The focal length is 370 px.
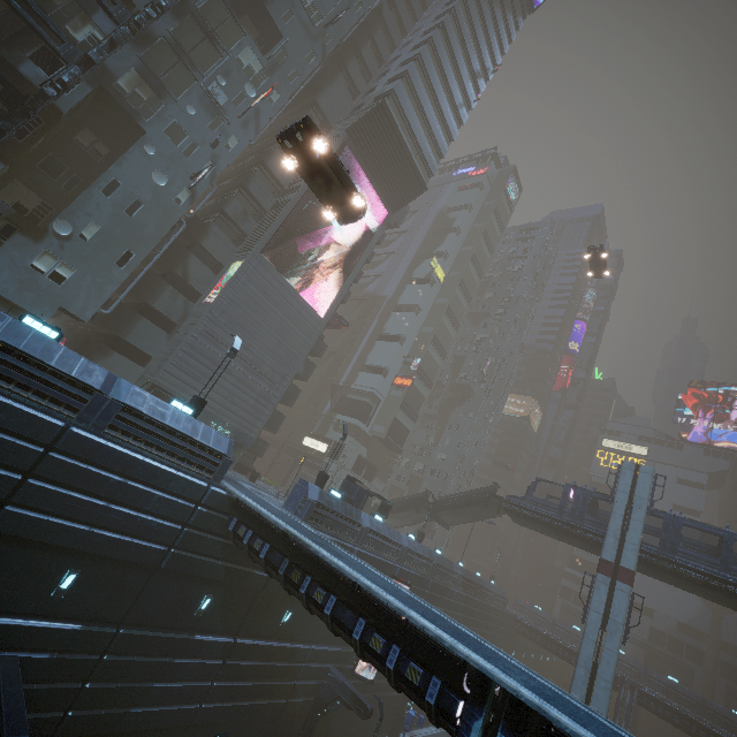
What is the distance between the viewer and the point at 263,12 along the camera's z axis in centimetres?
2897

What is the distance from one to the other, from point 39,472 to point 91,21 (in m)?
25.8

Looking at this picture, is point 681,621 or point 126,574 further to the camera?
point 681,621

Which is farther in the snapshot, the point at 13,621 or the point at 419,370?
the point at 419,370

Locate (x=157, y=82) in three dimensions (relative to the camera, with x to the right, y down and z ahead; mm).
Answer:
(-13709, -18565, 23906)

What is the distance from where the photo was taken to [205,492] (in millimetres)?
16469

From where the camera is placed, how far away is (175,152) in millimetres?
25141

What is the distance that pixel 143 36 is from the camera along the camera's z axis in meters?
23.1

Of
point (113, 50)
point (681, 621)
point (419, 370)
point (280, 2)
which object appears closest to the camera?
point (113, 50)

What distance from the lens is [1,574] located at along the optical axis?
11836mm

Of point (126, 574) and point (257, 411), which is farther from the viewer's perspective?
point (257, 411)

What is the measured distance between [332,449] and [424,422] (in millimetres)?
26387

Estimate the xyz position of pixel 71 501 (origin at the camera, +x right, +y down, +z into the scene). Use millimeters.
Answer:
(-10291, 4616, 12789)

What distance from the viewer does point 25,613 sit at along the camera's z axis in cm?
1239

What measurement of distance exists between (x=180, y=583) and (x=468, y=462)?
58853mm

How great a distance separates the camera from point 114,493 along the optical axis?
13703 mm

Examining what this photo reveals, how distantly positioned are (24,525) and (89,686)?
7.14 metres

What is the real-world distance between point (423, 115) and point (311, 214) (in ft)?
68.3

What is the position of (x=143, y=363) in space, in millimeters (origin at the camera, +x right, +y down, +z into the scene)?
(-16467, -379, 26953)

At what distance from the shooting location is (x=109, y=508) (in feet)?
44.8

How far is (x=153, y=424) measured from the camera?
15.0 meters

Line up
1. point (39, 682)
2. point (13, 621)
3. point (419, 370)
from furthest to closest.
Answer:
1. point (419, 370)
2. point (39, 682)
3. point (13, 621)

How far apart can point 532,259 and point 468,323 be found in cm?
2107
